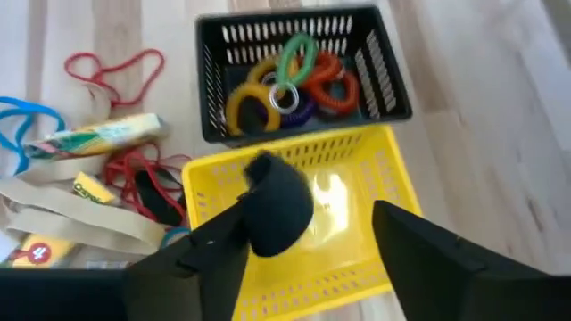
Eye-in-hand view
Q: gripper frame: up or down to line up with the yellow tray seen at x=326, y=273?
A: down
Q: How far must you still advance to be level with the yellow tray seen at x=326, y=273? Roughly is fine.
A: 0.09 m
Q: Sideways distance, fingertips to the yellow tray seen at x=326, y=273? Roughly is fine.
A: right 0.02 m
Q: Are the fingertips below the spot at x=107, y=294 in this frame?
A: no
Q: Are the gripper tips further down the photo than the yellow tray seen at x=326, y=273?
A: no
